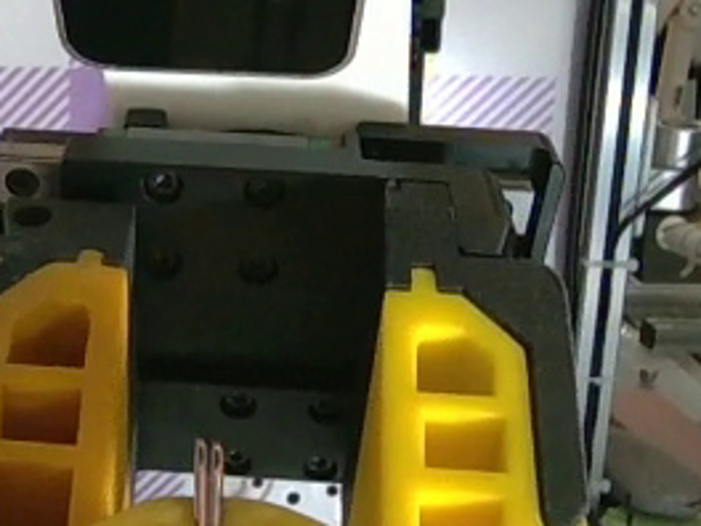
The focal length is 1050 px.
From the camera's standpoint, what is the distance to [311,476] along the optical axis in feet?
0.633

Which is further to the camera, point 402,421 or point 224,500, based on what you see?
point 402,421

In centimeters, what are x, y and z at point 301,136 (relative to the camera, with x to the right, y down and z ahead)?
(-0.9, -2.2, 18.2)

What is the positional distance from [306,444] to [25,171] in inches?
2.74

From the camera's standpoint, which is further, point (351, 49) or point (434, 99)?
point (434, 99)

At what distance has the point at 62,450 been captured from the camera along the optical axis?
130mm

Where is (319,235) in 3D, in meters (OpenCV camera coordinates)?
(-0.005, -0.005, 0.168)

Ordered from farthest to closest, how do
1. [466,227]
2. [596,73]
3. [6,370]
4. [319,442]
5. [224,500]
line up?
[596,73] → [319,442] → [466,227] → [6,370] → [224,500]

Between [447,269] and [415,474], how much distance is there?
3.2 cm

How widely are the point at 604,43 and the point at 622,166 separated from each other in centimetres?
8.8

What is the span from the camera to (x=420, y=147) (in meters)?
0.178

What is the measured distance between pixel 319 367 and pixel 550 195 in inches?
1.94

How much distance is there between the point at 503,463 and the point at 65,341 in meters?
0.061

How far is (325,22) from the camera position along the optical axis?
0.460 feet

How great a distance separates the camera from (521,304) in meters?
0.152

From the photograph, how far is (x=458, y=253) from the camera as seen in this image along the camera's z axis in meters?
0.156

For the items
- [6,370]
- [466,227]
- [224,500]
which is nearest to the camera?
[224,500]

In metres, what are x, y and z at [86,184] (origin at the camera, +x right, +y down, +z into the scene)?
(-0.042, -0.012, 0.161)

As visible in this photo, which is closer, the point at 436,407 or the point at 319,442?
the point at 436,407

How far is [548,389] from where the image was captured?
14.5 cm

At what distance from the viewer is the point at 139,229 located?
165 mm

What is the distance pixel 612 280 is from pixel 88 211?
674 millimetres

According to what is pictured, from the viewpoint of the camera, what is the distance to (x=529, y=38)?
75.6 centimetres
